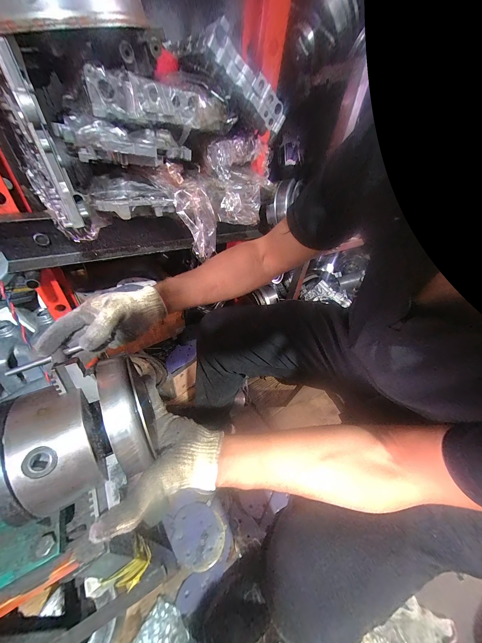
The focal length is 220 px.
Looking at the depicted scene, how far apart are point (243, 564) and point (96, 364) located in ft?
2.08

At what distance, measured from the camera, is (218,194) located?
1.653 feet

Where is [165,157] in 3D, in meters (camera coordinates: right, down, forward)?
(-0.133, -0.289, 0.397)

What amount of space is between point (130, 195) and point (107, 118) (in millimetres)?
108

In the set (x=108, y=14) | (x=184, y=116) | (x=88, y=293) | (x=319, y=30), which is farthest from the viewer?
(x=88, y=293)

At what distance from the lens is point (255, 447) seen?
293mm

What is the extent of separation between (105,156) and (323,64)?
0.50 metres

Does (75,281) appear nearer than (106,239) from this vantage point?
No

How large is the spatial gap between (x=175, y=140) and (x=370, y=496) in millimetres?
590

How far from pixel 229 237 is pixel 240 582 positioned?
866 mm

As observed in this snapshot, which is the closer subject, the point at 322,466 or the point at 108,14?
the point at 322,466

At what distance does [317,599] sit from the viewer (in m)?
0.20

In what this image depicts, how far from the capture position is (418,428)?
0.26m

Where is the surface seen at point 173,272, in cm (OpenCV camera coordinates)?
(-27.8, -20.1, 92.9)

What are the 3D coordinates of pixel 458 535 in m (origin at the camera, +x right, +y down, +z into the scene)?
(0.229, 0.225, 0.237)

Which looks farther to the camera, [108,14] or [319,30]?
[319,30]

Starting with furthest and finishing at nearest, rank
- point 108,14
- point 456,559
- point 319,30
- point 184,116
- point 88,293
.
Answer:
point 88,293 → point 319,30 → point 184,116 → point 108,14 → point 456,559

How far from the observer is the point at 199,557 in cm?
55.8

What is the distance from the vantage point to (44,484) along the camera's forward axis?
0.644 feet

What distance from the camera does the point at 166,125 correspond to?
0.39 metres

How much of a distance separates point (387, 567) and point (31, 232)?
74.3 centimetres

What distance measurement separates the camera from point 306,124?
22.29 inches

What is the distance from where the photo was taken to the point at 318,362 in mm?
448
